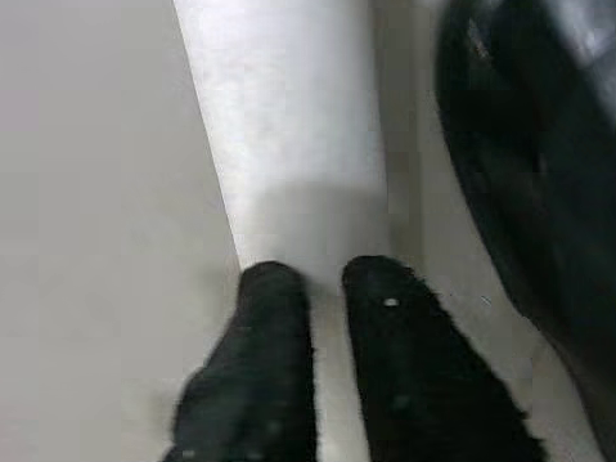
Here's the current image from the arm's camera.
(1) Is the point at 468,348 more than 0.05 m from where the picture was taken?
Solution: yes
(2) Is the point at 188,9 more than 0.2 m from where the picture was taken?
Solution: no
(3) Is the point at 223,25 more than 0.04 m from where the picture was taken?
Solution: yes
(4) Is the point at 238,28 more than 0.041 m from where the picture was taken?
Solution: yes
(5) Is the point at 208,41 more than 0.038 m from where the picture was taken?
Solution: yes
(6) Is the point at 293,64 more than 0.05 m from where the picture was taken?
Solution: yes
